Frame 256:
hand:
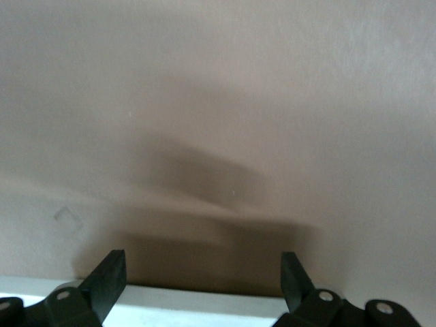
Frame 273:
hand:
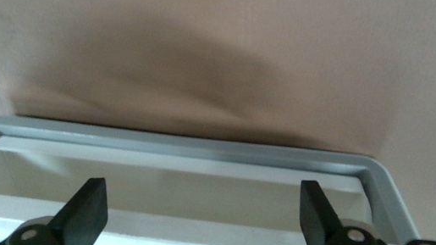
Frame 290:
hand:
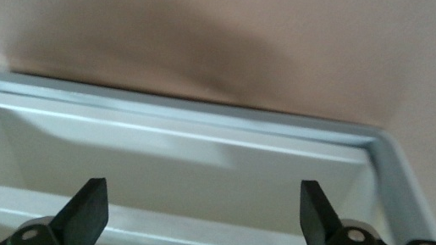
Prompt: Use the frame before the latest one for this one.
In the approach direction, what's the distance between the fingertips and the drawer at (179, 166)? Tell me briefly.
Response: Roughly 2 inches ahead of the tips.

